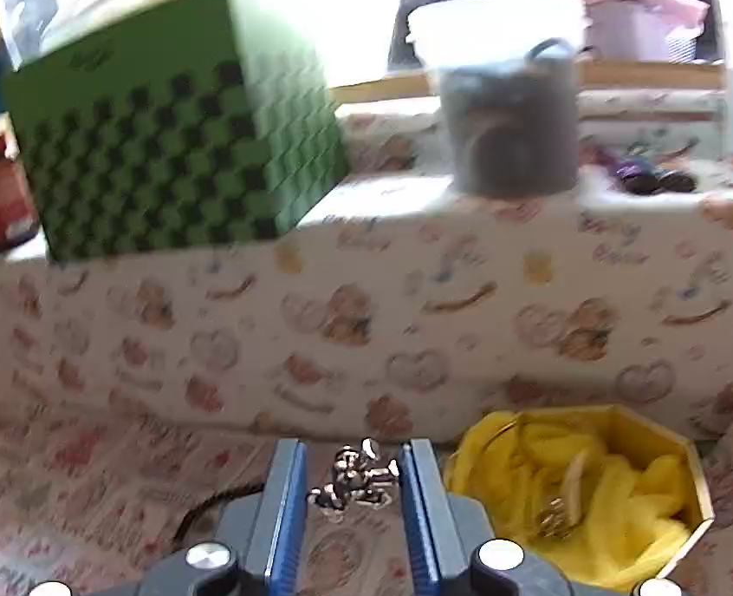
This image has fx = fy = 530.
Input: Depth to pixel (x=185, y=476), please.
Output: Around 31.4 cm.
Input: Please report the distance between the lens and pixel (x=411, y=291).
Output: Around 28.1 cm.
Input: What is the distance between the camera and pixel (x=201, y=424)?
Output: Around 36.8 cm.
